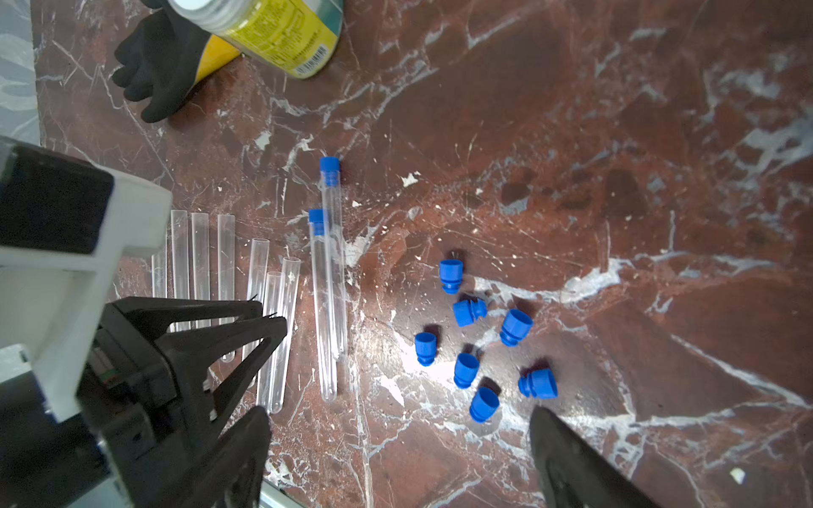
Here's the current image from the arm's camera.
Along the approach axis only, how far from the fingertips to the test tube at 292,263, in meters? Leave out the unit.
0.175
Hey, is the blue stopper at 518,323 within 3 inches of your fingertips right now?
no
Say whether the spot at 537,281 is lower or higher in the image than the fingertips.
higher
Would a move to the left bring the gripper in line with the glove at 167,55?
yes
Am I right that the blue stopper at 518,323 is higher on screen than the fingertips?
yes
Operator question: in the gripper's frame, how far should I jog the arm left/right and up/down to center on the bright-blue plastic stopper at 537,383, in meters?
0.086 right, then 0.056 down
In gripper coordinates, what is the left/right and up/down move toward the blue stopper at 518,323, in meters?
0.074 right, then 0.026 down
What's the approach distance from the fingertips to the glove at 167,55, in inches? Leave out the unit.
11.1
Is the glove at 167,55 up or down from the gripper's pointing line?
up
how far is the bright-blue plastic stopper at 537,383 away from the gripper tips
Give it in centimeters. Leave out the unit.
12.0
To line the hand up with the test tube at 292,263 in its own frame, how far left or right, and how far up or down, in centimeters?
10.1 left, then 3.9 down
